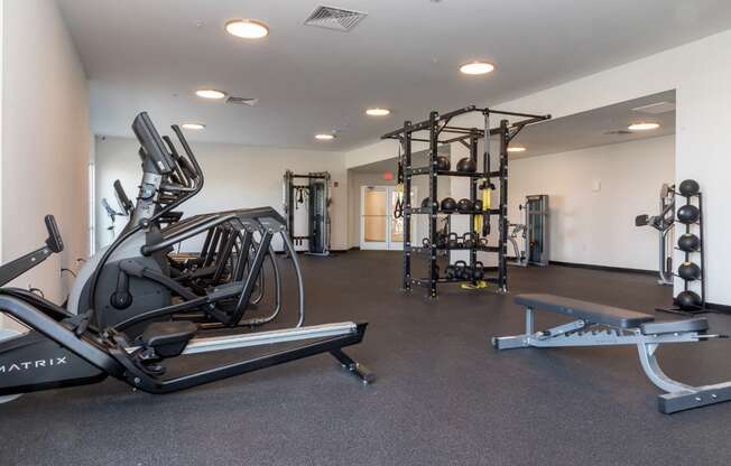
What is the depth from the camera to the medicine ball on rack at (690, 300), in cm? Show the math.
Opposite edges: (673, 303), (703, 302)
Physical size across the line of sight ≈ 27.9 cm
Size in pixels = √((703 − 673)² + (303 − 302)²) = 30 px
Focal length ≈ 480 px
Distance = focal length × physical size / size in pixels = 480 × 27.9 / 30 = 446.4 cm
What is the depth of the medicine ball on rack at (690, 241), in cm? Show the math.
Opposite edges: (677, 242), (700, 242)
Physical size across the line of sight ≈ 21.3 cm
Size in pixels = 700 − 677 = 23 px
Distance = focal length × physical size / size in pixels = 480 × 21.3 / 23 = 444.5 cm
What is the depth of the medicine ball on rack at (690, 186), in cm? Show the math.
Opposite edges: (678, 188), (699, 188)
Physical size across the line of sight ≈ 19.3 cm
Size in pixels = 699 − 678 = 21 px
Distance = focal length × physical size / size in pixels = 480 × 19.3 / 21 = 441.1 cm
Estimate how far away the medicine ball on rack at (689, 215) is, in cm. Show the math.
Opposite edges: (676, 214), (700, 214)
Physical size across the line of sight ≈ 21.2 cm
Size in pixels = 700 − 676 = 24 px
Distance = focal length × physical size / size in pixels = 480 × 21.2 / 24 = 424.0 cm
